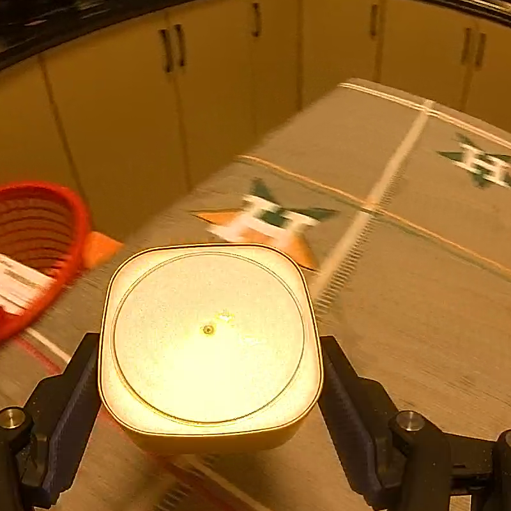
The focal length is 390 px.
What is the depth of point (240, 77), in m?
1.282
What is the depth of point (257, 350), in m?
0.099
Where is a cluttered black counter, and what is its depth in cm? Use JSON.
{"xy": [62, 22], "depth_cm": 74.0}
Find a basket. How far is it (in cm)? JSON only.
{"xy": [43, 220], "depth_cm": 37.1}
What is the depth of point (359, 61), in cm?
135.3
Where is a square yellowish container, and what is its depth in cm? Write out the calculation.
Location: (209, 347)
Endpoints: (99, 354), (319, 343)
Size in the image = √((319 − 99)² + (354 − 343)²) = 220 px
Actual size ≈ 6.0 cm
Distance = focal length × actual size / size in the image = 390 × 6.0 / 220 = 10.6 cm
